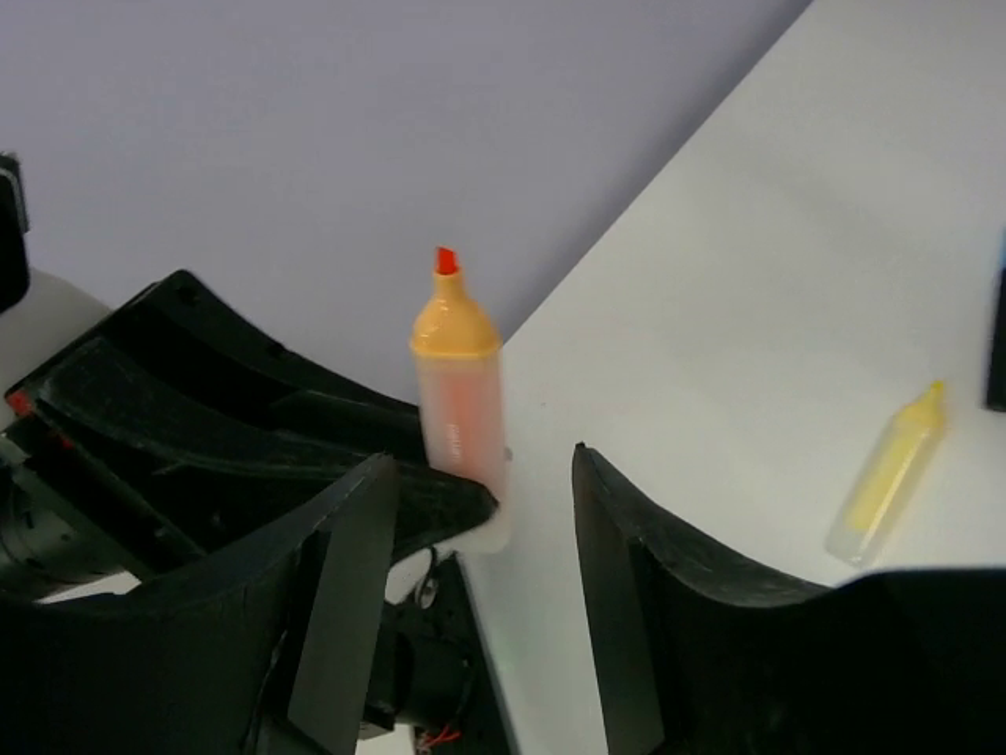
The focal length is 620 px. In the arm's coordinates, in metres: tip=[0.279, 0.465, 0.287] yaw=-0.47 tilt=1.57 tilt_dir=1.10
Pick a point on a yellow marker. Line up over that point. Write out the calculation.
Yellow marker: pixel (906, 447)
Where the gripper would land: (872, 668)
Offset right in the image ≈ 0.056 m
Offset up in the image ≈ 0.090 m
Image right, in the arm's axes = (cos(yaw), sin(yaw)) = (cos(-0.47), sin(-0.47)) = (0.892, -0.453)
Image up, in the arm's axes = (-sin(yaw), cos(yaw)) = (0.453, 0.892)
Move = offset right · image right + offset up · image up = 0.056 · (0.892, -0.453) + 0.090 · (0.453, 0.892) = (0.091, 0.055) m
New position = tip + move = (0.279, 0.465) + (0.091, 0.055) = (0.370, 0.520) m
Distance to move = √(0.091² + 0.055²) = 0.106 m
Lined up before moving (within 0.02 m)? 0.106 ≥ 0.02, so no
